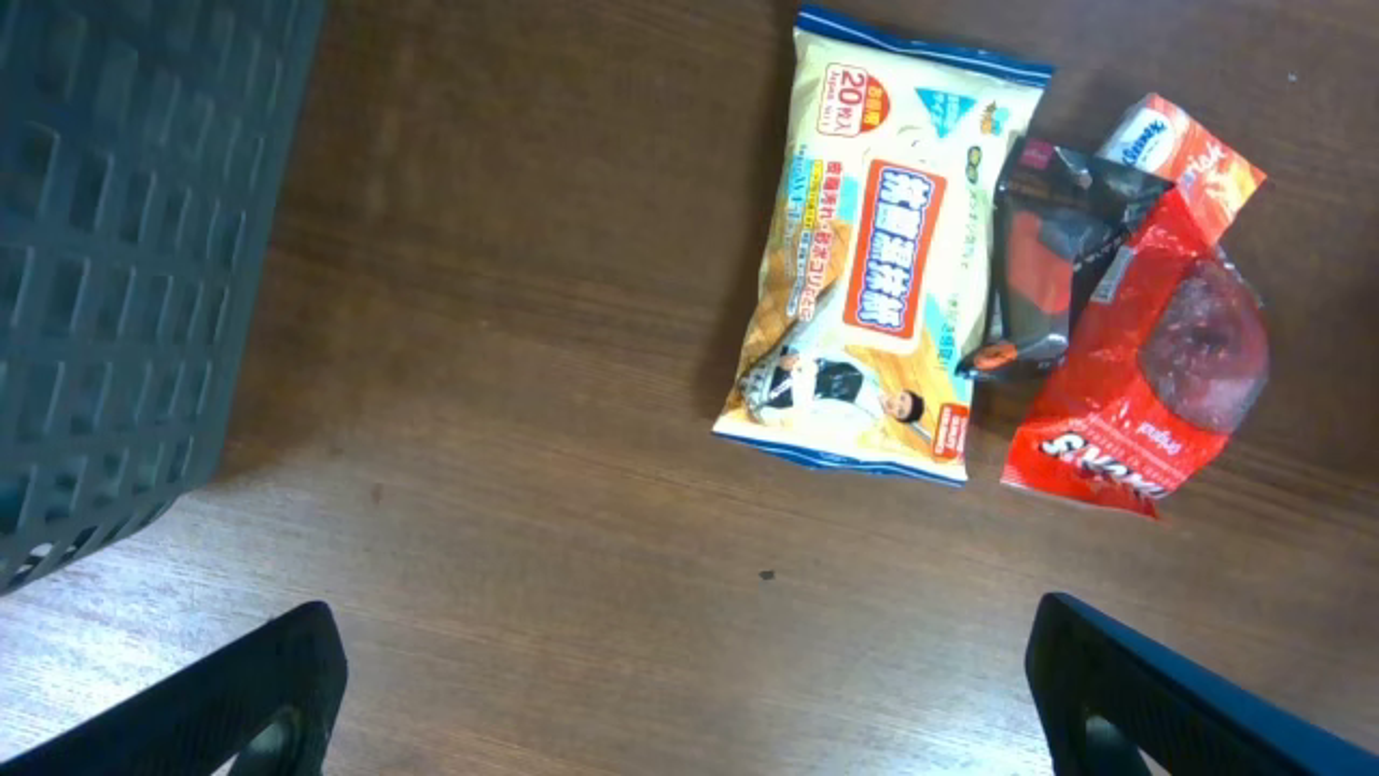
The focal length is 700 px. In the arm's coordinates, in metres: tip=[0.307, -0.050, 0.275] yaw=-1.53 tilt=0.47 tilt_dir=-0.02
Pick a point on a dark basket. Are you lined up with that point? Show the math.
Dark basket: at (151, 85)
Where the gripper would land: (673, 457)
Gap right in the image: about -0.190 m
Gap up in the image: about 0.144 m
Image right, in the arm's axes = (cos(yaw), sin(yaw)) = (cos(-1.53), sin(-1.53)) = (0.041, -0.999)
Image up, in the arm's axes = (-sin(yaw), cos(yaw)) = (0.999, 0.041)
Move = gap right * image right + gap up * image up = -0.190 * (0.041, -0.999) + 0.144 * (0.999, 0.041) = (0.136, 0.196) m
New position = tip + move = (0.307, -0.050) + (0.136, 0.196) = (0.443, 0.146) m
Length of the move = sqrt(0.136^2 + 0.196^2) = 0.239 m
Lined up (within 0.02 m)? 0.239 >= 0.02, so no
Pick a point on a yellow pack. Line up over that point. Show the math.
Yellow pack: at (912, 108)
Where the gripper would land: (673, 457)
Gap right in the image: about 0.119 m
Gap up in the image: about 0.179 m
Image right, in the arm's axes = (cos(yaw), sin(yaw)) = (cos(-1.53), sin(-1.53)) = (0.041, -0.999)
Image up, in the arm's axes = (-sin(yaw), cos(yaw)) = (0.999, 0.041)
Move = gap right * image right + gap up * image up = 0.119 * (0.041, -0.999) + 0.179 * (0.999, 0.041) = (0.184, -0.112) m
New position = tip + move = (0.307, -0.050) + (0.184, -0.112) = (0.491, -0.162) m
Length of the move = sqrt(0.184^2 + (-0.112)^2) = 0.215 m
Lined up already (within 0.02 m)? 0.215 >= 0.02, so no
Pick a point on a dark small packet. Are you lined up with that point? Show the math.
Dark small packet: at (1074, 201)
Where the gripper would land: (673, 457)
Gap right in the image: about 0.206 m
Gap up in the image: about 0.135 m
Image right, in the arm's axes = (cos(yaw), sin(yaw)) = (cos(-1.53), sin(-1.53)) = (0.041, -0.999)
Image up, in the arm's axes = (-sin(yaw), cos(yaw)) = (0.999, 0.041)
Move = gap right * image right + gap up * image up = 0.206 * (0.041, -0.999) + 0.135 * (0.999, 0.041) = (0.143, -0.200) m
New position = tip + move = (0.307, -0.050) + (0.143, -0.200) = (0.450, -0.250) m
Length of the move = sqrt(0.143^2 + (-0.200)^2) = 0.246 m
Lined up (within 0.02 m)? 0.246 >= 0.02, so no
